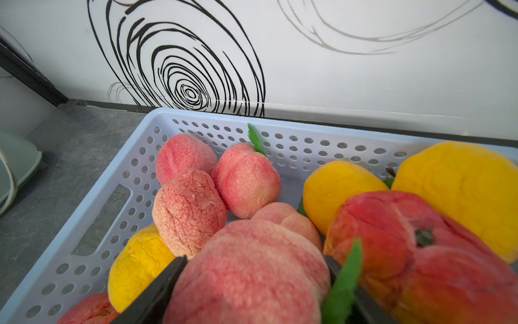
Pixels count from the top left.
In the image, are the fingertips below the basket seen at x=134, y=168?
Yes.

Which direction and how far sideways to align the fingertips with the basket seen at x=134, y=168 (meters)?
Roughly 0.132 m to the left for the basket seen at x=134, y=168.

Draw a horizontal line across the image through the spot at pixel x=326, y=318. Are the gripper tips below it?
No.

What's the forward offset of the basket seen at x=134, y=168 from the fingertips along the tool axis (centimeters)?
11.1 cm forward.

